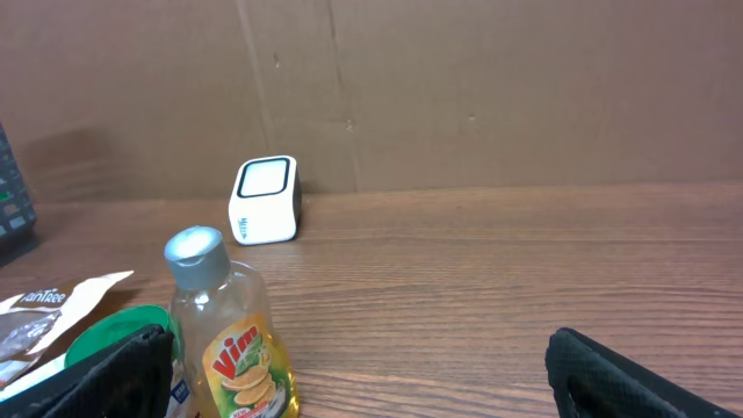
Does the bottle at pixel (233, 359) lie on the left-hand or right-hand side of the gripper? Left.
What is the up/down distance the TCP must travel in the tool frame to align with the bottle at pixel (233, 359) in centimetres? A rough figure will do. 10 centimetres down.
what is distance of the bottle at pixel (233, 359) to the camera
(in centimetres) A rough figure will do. Approx. 22 centimetres.
